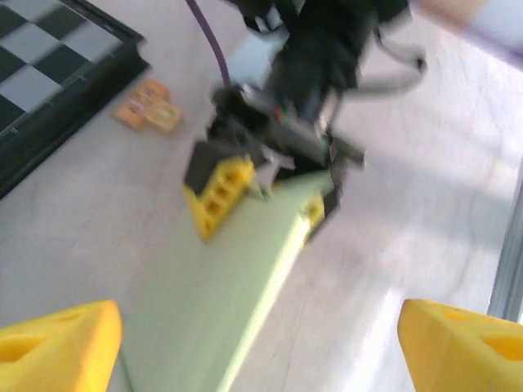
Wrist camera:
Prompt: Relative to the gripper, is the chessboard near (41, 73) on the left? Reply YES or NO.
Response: YES

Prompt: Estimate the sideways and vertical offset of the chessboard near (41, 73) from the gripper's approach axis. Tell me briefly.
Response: Shift 20.9 cm to the left and 4.5 cm up.

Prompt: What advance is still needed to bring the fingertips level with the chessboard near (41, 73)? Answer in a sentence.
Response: The fingertips would come level with the chessboard near (41, 73) after a forward move of 26.2 cm.

